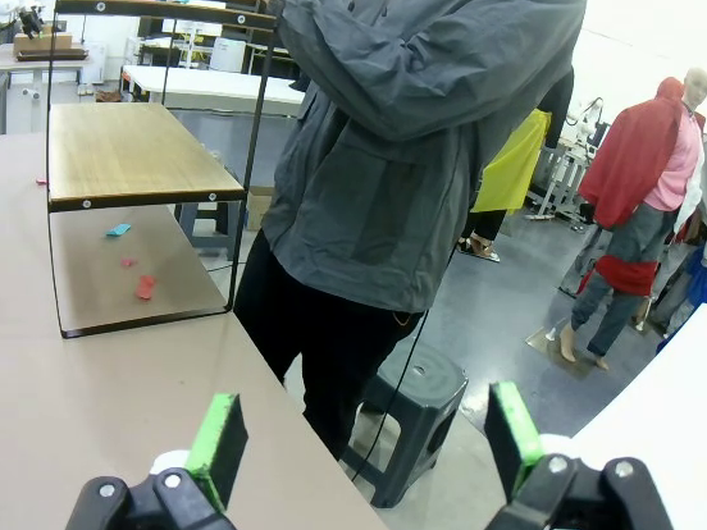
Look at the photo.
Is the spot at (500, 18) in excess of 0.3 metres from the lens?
yes
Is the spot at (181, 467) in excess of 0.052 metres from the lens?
yes
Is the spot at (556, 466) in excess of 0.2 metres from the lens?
no
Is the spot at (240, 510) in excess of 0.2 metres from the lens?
yes
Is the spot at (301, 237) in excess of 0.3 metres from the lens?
yes
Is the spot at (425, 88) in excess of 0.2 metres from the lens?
yes
